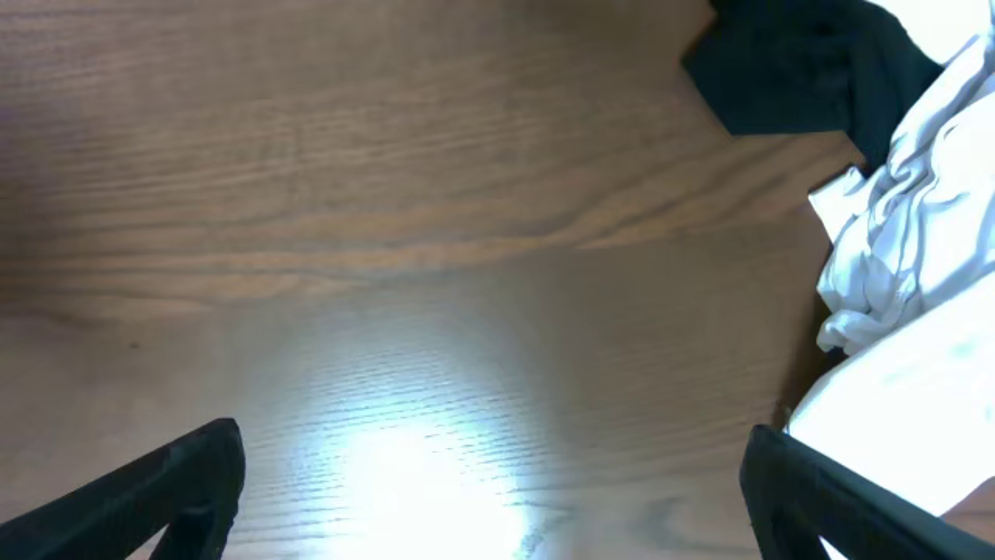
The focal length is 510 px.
Prompt: What is the two-direction offset between the gripper axis and the black cloth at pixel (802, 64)?
(a) 19.1 cm to the left and 6.3 cm down
(b) 19.1 cm to the right and 6.3 cm up
(c) 19.1 cm to the left and 6.3 cm up
(d) 19.1 cm to the right and 6.3 cm down
Response: (b) 19.1 cm to the right and 6.3 cm up

Prompt: How long is a straight line from the fingertips to the white garment at pixel (910, 217)?
(a) 32.6 cm
(b) 21.3 cm
(c) 13.9 cm
Response: (a) 32.6 cm

Prompt: please estimate depth for the black cloth
(a) 31.0 cm
(b) 52.0 cm
(c) 87.1 cm
(d) 18.5 cm
Response: (a) 31.0 cm

